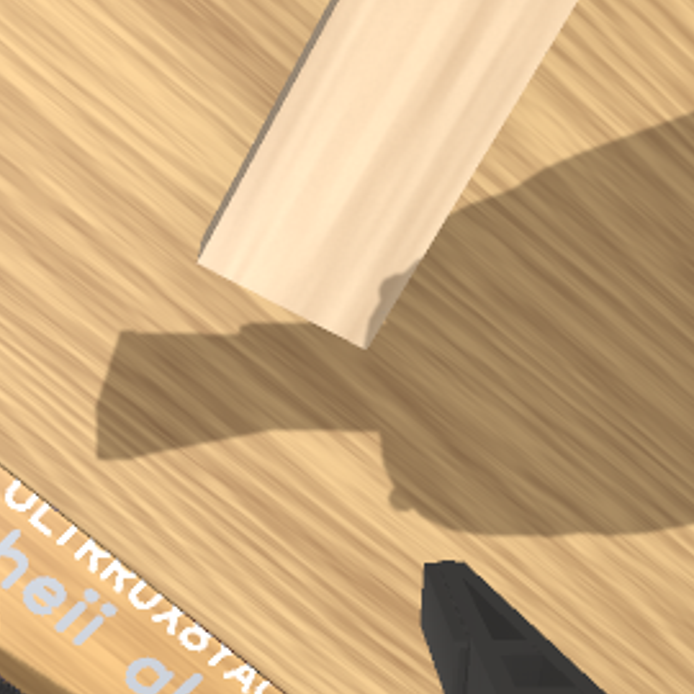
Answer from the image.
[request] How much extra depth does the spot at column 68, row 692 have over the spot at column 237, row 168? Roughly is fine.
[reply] About 34 mm
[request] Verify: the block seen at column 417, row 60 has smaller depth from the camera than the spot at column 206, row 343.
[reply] Yes
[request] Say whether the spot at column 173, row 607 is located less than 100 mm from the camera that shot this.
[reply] No
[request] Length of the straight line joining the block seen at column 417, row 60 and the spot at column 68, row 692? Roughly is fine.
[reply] About 143 mm
